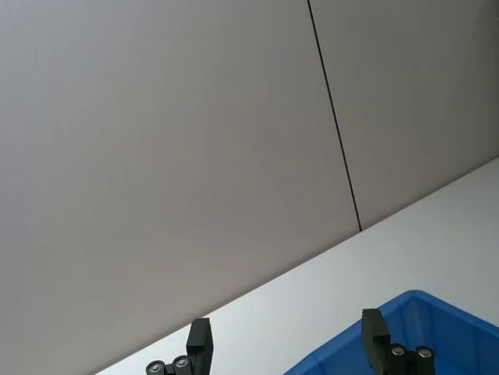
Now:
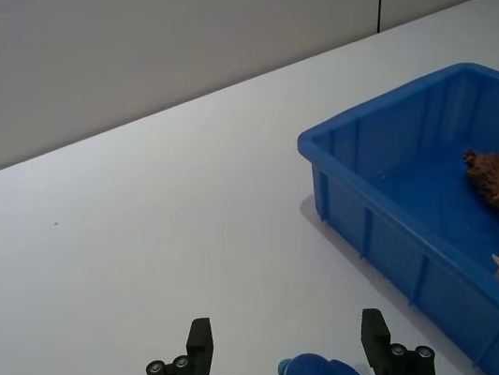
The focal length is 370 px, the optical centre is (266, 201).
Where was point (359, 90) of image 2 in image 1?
[344, 297]
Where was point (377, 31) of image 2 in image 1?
[359, 229]
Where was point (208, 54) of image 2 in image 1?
[212, 276]
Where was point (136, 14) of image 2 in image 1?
[151, 259]
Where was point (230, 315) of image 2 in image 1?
out of view
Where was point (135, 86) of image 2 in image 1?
[151, 313]
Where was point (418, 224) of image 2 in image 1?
out of view
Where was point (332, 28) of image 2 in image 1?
[319, 235]
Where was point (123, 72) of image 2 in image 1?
[141, 304]
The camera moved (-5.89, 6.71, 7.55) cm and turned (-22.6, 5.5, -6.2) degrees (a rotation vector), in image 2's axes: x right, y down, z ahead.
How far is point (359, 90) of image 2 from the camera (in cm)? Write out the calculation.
Match in image 1: (344, 297)
Lens distortion: small
With the camera's turn undone = (344, 297) rotated by (22.6, -5.5, 6.2) degrees = (303, 154)
Parallax in y = 154 - 90 = 64 px
Pixels from centre = 154 - 201 = -47 px
Depth = (focal length × move down - pixels from centre × move ahead) / parallax = (370 × 6.71 - (-47) × 7.55) / 64 = (2482.7 - (-354.85)) / 64 = 2837.55 / 64 = 44.3 cm
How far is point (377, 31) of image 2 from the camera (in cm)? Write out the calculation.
Match in image 1: (359, 229)
Lens distortion: small
With the camera's turn undone = (359, 229) rotated by (22.6, -5.5, 6.2) degrees = (329, 88)
Parallax in y = 88 - 31 = 57 px
Pixels from centre = 88 - 201 = -113 px
Depth = (focal length × move down - pixels from centre × move ahead) / parallax = (370 × 6.71 - (-113) × 7.55) / 57 = (2482.7 - (-853.15)) / 57 = 3335.85 / 57 = 58.5 cm
